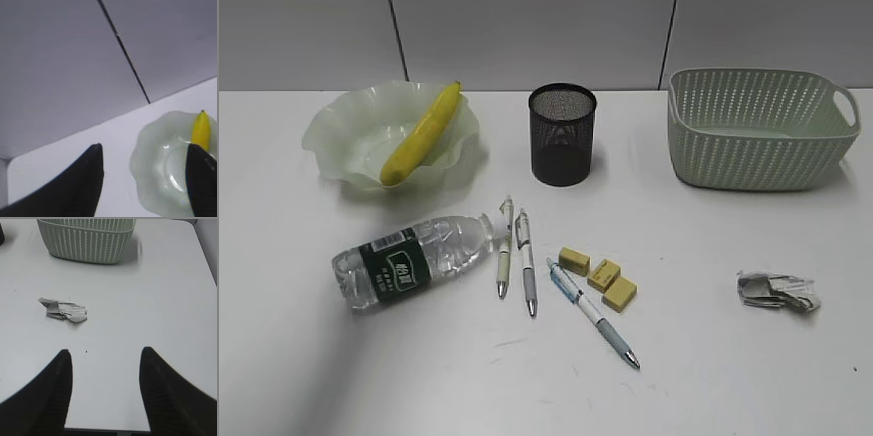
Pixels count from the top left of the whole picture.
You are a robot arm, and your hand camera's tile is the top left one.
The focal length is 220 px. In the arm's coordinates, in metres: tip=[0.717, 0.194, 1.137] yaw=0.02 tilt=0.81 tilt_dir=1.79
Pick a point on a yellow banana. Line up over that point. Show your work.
Yellow banana: pixel (201, 132)
Going straight down, the gripper lands at: (178, 190)
Gap right in the picture: about 0.052 m
Gap up in the picture: about 0.098 m
Picture right, in the arm's axes = (cos(yaw), sin(yaw)) = (cos(0.02), sin(0.02)) = (1.000, 0.020)
Picture up, in the arm's axes = (-sin(yaw), cos(yaw)) = (-0.020, 1.000)
Move = gap right * picture right + gap up * picture up = 0.052 * (1.000, 0.020) + 0.098 * (-0.020, 1.000) = (0.050, 0.099) m
Target = tip + move = (0.717, 0.194) + (0.050, 0.099) = (0.767, 0.293) m
Length of the move = sqrt(0.050^2 + 0.099^2) = 0.111 m
Lined up before moving (within 0.02 m)? 0.111 >= 0.02, so no
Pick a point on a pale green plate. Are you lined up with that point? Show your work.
Pale green plate: pixel (150, 167)
Going straight down, the gripper lands at: (178, 190)
Gap right in the picture: about -0.055 m
Gap up in the picture: about 0.045 m
Picture right, in the arm's axes = (cos(yaw), sin(yaw)) = (cos(0.02), sin(0.02)) = (1.000, 0.020)
Picture up, in the arm's axes = (-sin(yaw), cos(yaw)) = (-0.020, 1.000)
Move = gap right * picture right + gap up * picture up = -0.055 * (1.000, 0.020) + 0.045 * (-0.020, 1.000) = (-0.056, 0.044) m
Target = tip + move = (0.717, 0.194) + (-0.056, 0.044) = (0.661, 0.238) m
Length of the move = sqrt((-0.056)^2 + 0.044^2) = 0.071 m
Lined up (within 0.02 m)? 0.071 >= 0.02, so no
